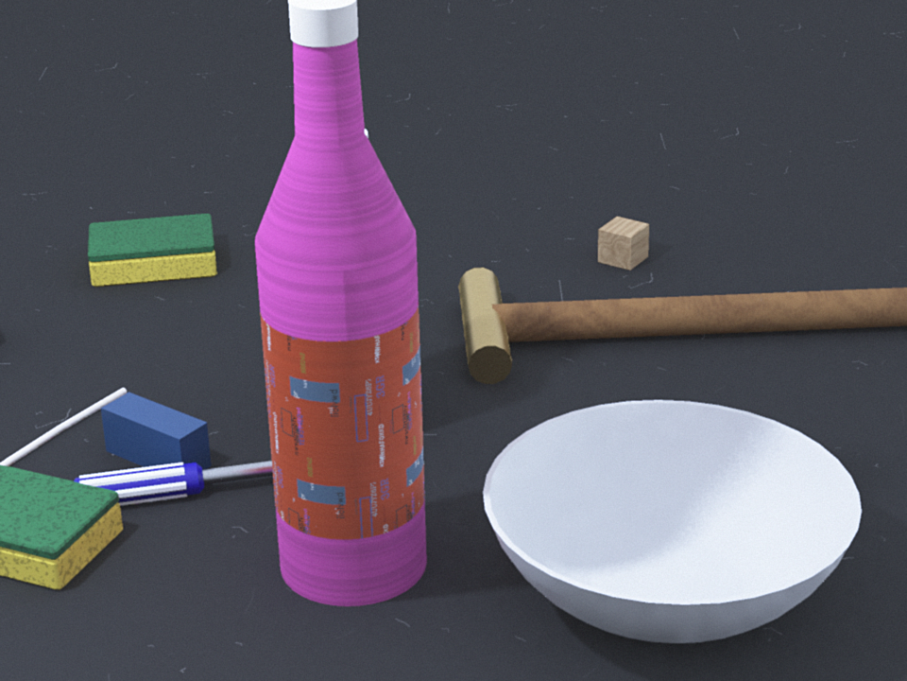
The bottle located at x=340, y=338 sits 83.1 cm from the camera.
The distance from the bowl located at x=671, y=516 to the sponge located at x=151, y=250 is 44.9 cm.
The depth at the spot at pixel x=52, y=387 is 110.8 cm.
